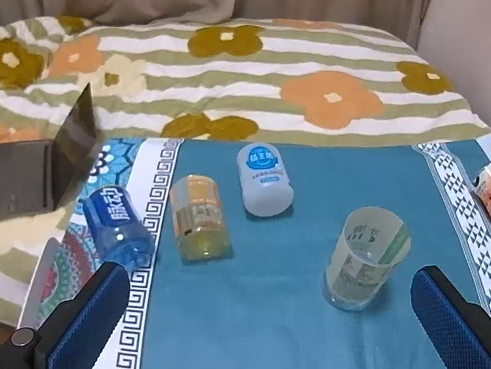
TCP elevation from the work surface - 219 millimeters
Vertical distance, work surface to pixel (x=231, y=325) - 0 millimeters
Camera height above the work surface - 336 millimeters
